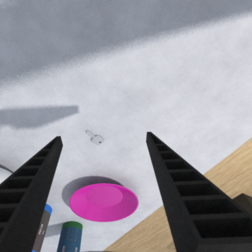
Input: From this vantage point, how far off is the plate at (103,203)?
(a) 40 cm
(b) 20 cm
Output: a
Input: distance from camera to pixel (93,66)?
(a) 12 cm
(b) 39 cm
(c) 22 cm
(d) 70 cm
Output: c
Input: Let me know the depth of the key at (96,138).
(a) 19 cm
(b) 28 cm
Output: b
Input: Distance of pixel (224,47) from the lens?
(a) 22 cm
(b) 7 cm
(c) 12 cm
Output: a
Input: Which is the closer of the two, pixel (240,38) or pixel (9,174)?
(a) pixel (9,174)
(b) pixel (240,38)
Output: b
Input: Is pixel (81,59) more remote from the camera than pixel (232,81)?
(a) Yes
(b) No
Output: b
